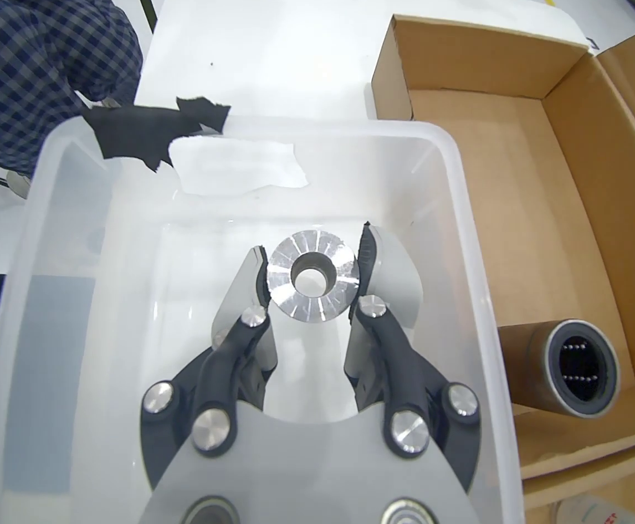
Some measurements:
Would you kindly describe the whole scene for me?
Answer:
A two-fingered gripper reaches into a translucent plastic bin, with its fingers on either side of a shiny metal ring. To the right, an open cardboard box holds a cylindrical part with a dark opening. Torn black and white pieces are at the far side of the bin, and a person in a patterned shirt is partly visible at the upper left.
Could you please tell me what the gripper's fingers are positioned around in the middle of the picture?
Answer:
A shiny metal ring
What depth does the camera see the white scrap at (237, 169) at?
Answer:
15.1cm
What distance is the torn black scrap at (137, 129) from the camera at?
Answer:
12.1cm
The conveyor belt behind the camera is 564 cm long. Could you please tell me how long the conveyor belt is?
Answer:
The conveyor belt is 564 cm long.
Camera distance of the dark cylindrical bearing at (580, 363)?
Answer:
14.1cm
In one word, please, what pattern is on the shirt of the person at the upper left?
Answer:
Checkered
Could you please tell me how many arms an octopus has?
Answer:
Eight arms
